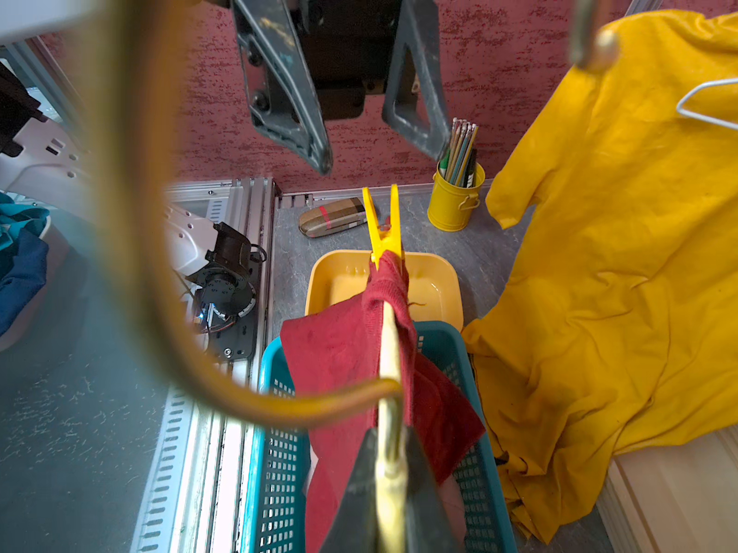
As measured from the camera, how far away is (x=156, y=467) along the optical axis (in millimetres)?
432

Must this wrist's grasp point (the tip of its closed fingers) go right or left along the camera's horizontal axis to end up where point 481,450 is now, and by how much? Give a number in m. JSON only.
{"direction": "right", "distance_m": 0.122}

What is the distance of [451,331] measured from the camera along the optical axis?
42.0 cm

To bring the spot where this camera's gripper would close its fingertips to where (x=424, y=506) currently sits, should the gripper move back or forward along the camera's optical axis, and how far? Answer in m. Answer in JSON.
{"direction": "back", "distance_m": 0.030}

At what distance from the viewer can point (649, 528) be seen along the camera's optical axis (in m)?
0.39

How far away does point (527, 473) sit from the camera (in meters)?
0.40

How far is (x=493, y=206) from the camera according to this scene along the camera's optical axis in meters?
0.45

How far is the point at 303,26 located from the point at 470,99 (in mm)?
592

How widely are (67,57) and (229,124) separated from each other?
241 millimetres

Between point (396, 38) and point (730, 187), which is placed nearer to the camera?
point (396, 38)

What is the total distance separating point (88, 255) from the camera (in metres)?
0.61

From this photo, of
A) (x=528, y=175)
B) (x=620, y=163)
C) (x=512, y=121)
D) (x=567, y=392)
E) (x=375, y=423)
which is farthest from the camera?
(x=512, y=121)

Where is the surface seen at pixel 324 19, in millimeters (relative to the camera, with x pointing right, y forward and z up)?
(-22, 154, 120)

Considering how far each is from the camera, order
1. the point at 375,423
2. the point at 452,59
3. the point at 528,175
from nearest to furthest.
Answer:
1. the point at 375,423
2. the point at 528,175
3. the point at 452,59

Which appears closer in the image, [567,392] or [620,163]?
[620,163]

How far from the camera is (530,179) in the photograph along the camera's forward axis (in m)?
0.39

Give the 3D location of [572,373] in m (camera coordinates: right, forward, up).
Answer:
(0.297, 0.437, -0.132)

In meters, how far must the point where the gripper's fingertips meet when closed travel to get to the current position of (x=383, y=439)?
0.03

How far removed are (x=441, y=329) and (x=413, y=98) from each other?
298 mm

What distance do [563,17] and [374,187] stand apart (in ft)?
1.58

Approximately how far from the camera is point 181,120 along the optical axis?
61.1 cm

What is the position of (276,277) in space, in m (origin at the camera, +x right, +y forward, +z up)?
(-0.172, 0.595, 0.000)

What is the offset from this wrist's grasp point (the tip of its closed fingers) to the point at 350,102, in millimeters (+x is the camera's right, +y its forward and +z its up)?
(-17, 99, 151)

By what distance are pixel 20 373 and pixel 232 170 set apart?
46.8 cm

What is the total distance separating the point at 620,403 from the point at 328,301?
17.84 inches

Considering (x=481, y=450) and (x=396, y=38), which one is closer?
(x=396, y=38)

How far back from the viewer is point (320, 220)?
624 mm
